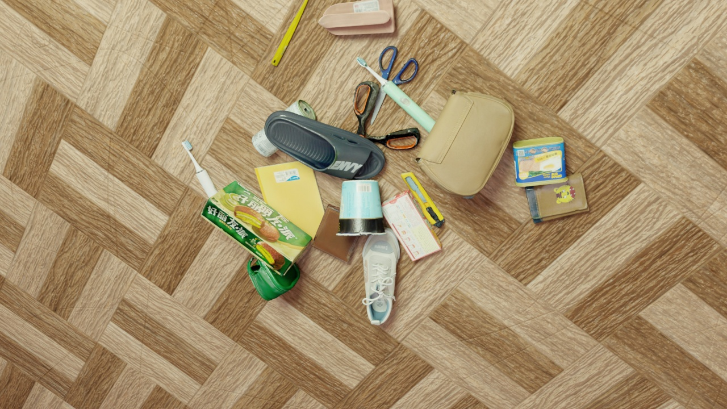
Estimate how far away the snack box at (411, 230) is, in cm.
118.4
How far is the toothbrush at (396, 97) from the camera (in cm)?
106.3
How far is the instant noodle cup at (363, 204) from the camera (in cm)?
114.5
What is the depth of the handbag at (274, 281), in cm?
125.6
